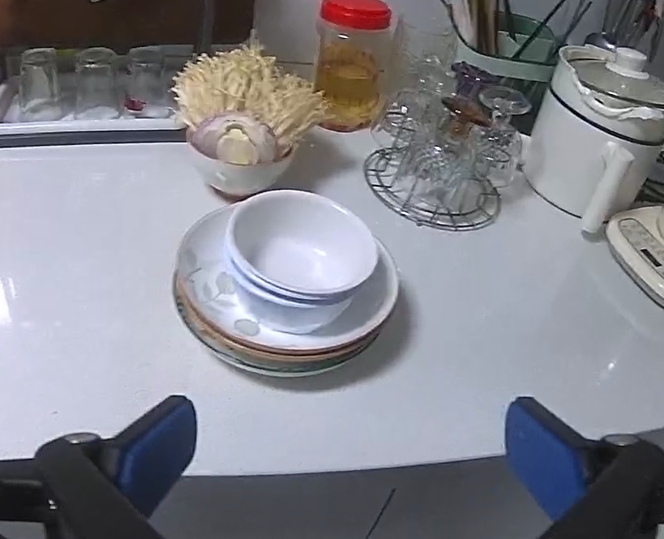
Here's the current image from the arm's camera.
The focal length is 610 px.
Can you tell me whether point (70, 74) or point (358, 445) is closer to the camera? Point (358, 445)
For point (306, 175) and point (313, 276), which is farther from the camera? Point (306, 175)
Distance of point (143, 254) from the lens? 0.561 meters
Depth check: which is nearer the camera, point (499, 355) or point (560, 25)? Point (499, 355)
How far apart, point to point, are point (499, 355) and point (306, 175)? 0.309 meters
